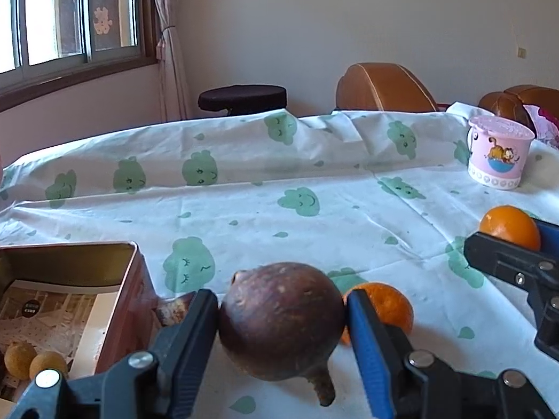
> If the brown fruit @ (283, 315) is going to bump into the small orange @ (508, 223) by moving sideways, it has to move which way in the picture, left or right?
right
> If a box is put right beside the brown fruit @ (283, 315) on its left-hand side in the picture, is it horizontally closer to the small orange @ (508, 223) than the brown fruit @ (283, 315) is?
no
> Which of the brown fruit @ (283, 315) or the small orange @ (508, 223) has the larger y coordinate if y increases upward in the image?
the small orange
